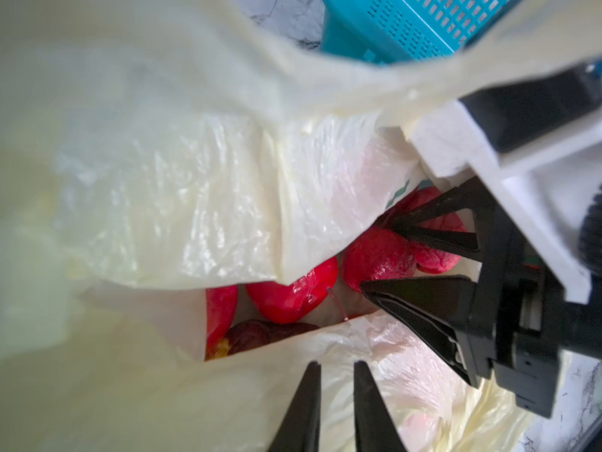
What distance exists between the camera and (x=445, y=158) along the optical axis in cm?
7.4

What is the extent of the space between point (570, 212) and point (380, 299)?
0.08 m

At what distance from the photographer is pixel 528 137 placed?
0.06m

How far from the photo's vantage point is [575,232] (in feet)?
0.23

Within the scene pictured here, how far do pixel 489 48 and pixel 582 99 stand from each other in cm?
2.7

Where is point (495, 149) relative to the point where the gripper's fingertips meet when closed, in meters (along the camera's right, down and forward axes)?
(0.043, -0.072, -0.028)

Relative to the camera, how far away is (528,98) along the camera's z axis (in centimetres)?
5.5

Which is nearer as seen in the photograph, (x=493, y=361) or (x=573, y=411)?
(x=493, y=361)

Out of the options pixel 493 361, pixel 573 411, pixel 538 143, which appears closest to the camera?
pixel 538 143

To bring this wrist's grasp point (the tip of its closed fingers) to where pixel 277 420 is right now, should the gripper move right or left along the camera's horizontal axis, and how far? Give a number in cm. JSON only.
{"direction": "left", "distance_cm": 2.3}

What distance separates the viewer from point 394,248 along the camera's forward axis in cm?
16.3

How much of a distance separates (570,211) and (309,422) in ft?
0.33

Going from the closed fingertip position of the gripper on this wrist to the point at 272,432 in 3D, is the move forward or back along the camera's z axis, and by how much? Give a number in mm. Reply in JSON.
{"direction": "forward", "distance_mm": 22}

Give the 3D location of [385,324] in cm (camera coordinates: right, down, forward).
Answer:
(6.1, 6.5, 17.1)

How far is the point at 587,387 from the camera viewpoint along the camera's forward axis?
0.30 metres

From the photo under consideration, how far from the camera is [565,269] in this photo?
0.234 ft

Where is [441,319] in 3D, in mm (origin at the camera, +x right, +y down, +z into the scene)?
(59, 37, 99)

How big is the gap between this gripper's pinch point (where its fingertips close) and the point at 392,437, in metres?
0.04

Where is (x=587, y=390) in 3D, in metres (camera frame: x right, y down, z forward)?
(0.401, 0.216, 0.298)

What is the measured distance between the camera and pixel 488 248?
0.308ft

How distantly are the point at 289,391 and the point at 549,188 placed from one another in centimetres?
13.4

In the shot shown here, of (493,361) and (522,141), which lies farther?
(493,361)

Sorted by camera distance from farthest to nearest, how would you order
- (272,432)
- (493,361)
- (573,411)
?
(573,411) > (272,432) > (493,361)

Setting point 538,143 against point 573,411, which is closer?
point 538,143

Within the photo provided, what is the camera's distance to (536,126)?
0.06 meters

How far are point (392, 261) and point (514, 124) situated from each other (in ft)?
0.37

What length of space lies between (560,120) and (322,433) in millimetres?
154
